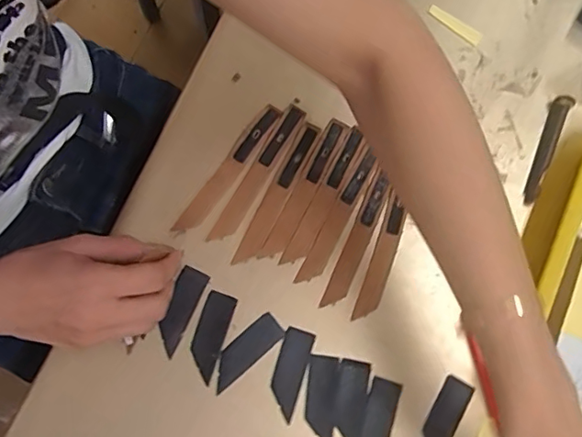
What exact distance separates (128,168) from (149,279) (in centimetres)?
14.7

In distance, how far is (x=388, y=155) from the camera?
306mm

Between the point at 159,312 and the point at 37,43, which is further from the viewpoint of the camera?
the point at 159,312

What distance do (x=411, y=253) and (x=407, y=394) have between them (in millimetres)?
106

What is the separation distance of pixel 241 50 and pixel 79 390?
0.955ft

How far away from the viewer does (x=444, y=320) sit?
41.4cm

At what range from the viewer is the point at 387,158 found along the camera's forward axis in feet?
1.012

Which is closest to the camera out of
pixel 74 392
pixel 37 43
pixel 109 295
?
pixel 37 43

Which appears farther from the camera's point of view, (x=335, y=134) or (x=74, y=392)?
(x=335, y=134)

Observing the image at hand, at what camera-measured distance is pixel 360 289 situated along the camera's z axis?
0.416 meters

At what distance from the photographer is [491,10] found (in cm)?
46.7

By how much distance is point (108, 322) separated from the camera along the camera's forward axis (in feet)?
1.137

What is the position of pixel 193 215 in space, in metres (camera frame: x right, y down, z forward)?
(-0.077, -0.003, 0.422)

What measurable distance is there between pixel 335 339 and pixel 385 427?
73mm

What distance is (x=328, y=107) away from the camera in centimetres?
43.6

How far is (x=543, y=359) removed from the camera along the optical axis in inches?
10.74

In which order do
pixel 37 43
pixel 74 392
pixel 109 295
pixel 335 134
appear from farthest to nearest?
pixel 335 134 → pixel 74 392 → pixel 109 295 → pixel 37 43

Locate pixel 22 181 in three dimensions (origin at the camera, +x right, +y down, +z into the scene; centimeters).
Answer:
(-20.8, -2.9, 41.5)

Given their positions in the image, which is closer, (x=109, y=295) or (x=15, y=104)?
(x=15, y=104)

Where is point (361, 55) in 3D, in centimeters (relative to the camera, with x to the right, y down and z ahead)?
(3.7, -8.6, 28.2)

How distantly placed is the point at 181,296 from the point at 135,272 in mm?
63

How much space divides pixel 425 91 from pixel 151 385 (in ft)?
0.927

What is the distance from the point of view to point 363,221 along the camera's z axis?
0.424 meters
